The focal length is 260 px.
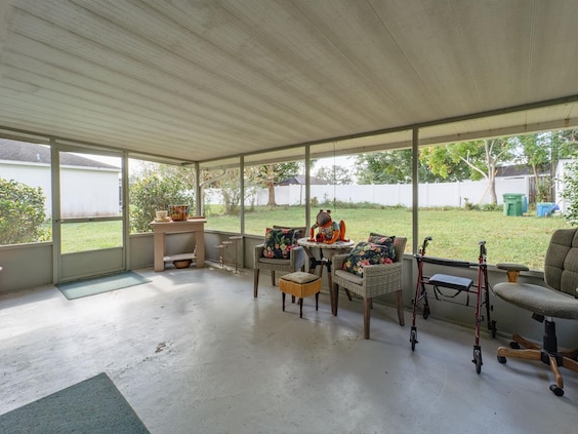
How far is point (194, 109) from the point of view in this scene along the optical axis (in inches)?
111

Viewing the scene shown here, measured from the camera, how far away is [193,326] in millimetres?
2765

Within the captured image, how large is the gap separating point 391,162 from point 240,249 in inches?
151

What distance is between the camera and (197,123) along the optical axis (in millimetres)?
3319

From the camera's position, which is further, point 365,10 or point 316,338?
point 316,338

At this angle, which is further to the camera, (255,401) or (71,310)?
(71,310)

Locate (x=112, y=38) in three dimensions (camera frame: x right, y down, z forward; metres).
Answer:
(-1.06, -1.07, 1.62)

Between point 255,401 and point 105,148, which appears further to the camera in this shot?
point 105,148

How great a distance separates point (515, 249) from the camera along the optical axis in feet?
10.8

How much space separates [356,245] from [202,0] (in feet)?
8.40

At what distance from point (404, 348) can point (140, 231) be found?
5.10 meters

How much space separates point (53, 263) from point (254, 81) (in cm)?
435

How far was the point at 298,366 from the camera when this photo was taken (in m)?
2.05

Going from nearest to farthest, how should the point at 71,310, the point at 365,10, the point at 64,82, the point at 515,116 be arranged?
the point at 365,10, the point at 64,82, the point at 515,116, the point at 71,310

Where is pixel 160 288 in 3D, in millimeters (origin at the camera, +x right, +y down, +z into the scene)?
(-1908, 1071, 4017)

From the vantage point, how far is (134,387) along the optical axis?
186 cm

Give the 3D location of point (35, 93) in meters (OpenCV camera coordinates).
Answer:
(-2.28, -1.11, 2.47)

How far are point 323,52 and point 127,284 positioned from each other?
4250mm

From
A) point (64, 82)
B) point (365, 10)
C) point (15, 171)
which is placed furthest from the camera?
point (15, 171)

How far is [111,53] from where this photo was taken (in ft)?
5.88

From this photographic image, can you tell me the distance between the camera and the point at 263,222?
241 inches

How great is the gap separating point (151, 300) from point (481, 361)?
143 inches

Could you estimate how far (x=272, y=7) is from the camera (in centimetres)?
132
